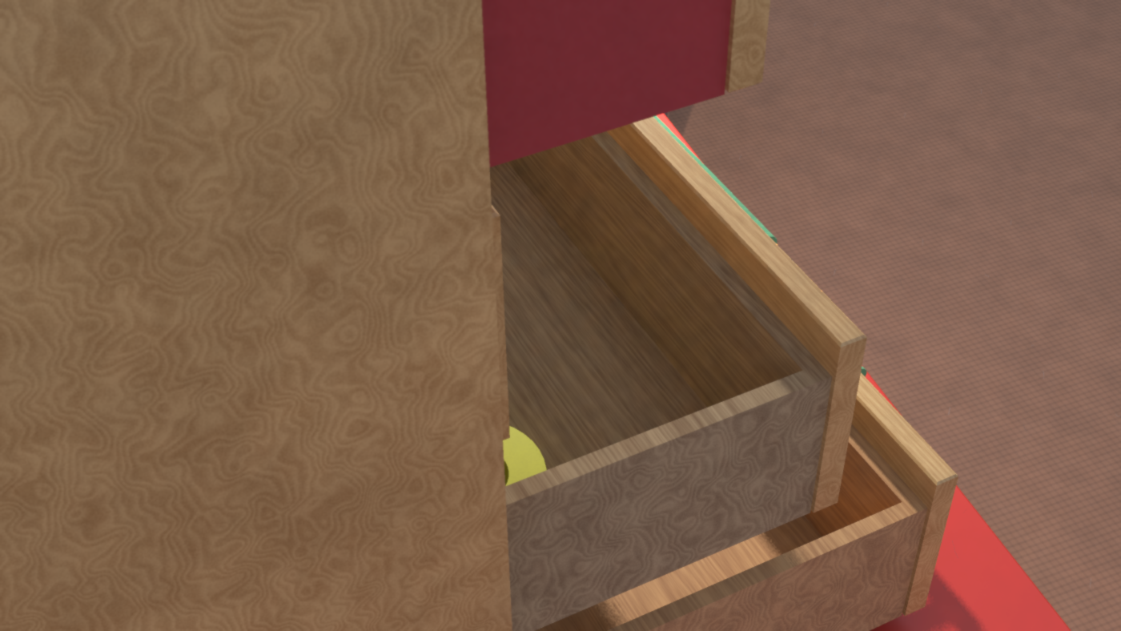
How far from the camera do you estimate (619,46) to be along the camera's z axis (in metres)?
0.422

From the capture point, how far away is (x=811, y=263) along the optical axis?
219.9 cm

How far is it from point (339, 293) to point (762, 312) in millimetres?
244

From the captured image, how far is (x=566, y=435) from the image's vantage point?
0.656 meters

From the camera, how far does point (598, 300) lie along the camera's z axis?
720 millimetres

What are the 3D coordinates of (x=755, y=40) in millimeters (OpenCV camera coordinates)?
(57, -81, 443)

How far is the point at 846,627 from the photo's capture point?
2.317ft

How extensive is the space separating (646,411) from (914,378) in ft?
4.678

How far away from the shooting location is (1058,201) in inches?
90.62

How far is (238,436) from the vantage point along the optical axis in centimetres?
41.4

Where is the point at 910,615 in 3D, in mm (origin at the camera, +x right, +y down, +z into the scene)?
(173, 148, 742)

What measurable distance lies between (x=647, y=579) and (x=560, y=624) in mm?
132

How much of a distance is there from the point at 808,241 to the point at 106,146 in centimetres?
195.5

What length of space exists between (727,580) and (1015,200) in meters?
1.798

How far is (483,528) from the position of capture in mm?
491

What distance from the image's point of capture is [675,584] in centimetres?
73.6

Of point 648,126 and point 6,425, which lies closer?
point 6,425

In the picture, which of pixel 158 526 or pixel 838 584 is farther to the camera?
pixel 838 584

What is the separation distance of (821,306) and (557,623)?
0.763ft

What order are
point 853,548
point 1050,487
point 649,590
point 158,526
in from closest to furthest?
1. point 158,526
2. point 853,548
3. point 649,590
4. point 1050,487

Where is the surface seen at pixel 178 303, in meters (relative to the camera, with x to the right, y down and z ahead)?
(-0.096, -0.003, 0.376)

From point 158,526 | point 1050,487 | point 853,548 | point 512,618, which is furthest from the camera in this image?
point 1050,487

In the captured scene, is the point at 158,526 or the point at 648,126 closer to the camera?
the point at 158,526
